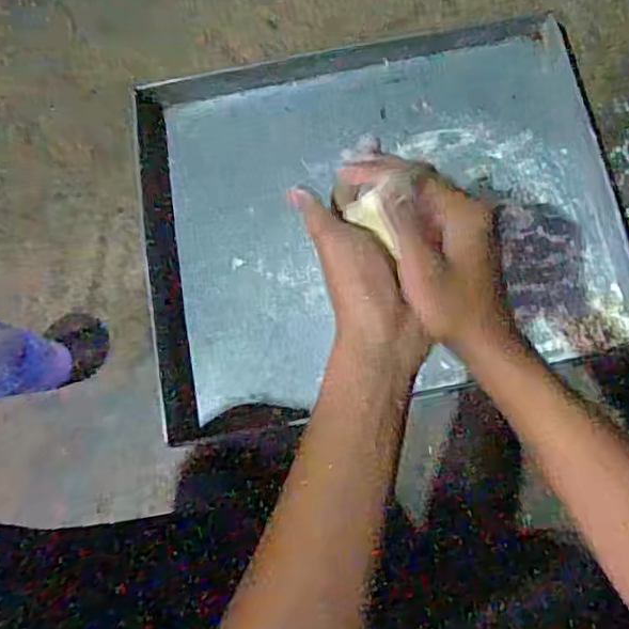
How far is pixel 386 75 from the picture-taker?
767 millimetres

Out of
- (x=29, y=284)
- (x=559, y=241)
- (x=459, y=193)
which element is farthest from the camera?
(x=29, y=284)

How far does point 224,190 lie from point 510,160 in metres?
0.342

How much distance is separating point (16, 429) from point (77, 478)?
0.085 metres

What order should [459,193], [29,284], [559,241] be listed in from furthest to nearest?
[29,284], [559,241], [459,193]

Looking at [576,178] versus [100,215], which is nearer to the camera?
[576,178]

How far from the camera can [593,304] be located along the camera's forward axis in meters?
0.693

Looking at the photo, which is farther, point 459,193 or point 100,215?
point 100,215

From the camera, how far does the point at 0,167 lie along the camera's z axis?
82.0cm

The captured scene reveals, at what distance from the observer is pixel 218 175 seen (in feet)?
2.507

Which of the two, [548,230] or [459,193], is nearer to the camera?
[459,193]

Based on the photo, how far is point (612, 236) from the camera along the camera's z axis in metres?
0.690

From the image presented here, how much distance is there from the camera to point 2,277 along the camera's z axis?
80.2 cm

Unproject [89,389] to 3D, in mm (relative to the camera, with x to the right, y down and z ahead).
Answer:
(-245, 78, 760)

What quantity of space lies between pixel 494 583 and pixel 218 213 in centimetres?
51.1

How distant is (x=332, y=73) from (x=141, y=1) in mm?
281

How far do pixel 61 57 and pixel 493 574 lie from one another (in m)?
0.774

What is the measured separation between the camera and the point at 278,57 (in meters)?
0.792

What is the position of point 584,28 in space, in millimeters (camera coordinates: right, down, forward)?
(355, -376, 781)

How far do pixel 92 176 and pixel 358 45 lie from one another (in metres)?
0.365

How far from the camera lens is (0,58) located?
823 mm

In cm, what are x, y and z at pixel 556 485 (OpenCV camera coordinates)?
(14.2, 9.9, 38.0)

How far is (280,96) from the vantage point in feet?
2.543
